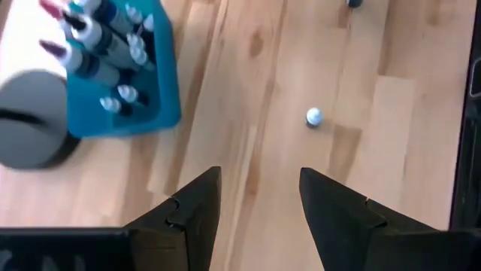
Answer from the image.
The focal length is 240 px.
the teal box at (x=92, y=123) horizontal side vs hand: left
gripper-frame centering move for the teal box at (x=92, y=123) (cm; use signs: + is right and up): [-21, -4]
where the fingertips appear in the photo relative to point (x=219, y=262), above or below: above
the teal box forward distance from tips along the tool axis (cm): 21
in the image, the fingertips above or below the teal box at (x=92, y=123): below
